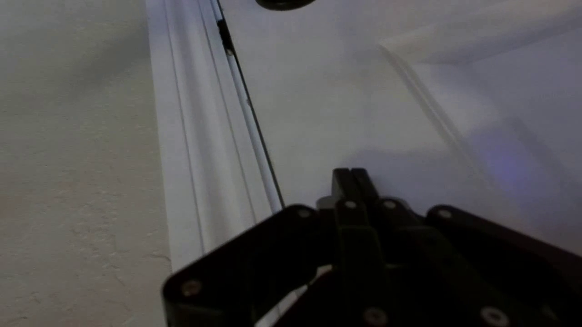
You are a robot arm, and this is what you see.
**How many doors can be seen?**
One

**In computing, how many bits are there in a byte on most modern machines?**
Eight bits

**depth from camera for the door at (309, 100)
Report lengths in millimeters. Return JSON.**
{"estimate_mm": 241}

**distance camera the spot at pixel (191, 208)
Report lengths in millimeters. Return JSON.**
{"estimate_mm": 212}

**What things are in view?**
A white panelled door, its white frame, a pale wall, a black gripper with screws, and part of a dark rounded object at the top edge.

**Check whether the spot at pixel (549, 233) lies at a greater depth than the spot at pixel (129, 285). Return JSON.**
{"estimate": false}

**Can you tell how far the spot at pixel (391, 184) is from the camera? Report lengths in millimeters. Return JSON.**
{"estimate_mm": 198}

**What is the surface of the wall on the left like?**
It is a plain, pale surface with slight bumps and rough patches.

